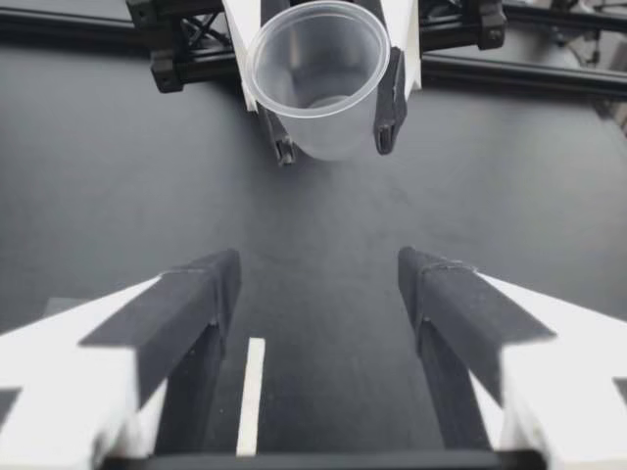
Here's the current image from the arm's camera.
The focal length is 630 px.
How far off is the surface at (291,361) from the surface at (310,231)?
10.5cm.
From this vantage point, how far off is the surface at (587,81)?
60.0cm.
Distance of the surface at (291,361) from the lens?
34.1cm.
Report the depth value at the surface at (310,231).
41.8cm.
Tell me how far it is between the surface at (299,282) and the surface at (361,198).
9.5cm.
Give the 3D distance separating the surface at (135,75) and the surface at (587,81).
41.8cm.
When you look at this photo, can you tell me which of the two, the surface at (299,282) or the surface at (47,111), is positioned farther away from the camera that took it?
The surface at (47,111).
The surface at (135,75) closer than the surface at (361,198)?
No.
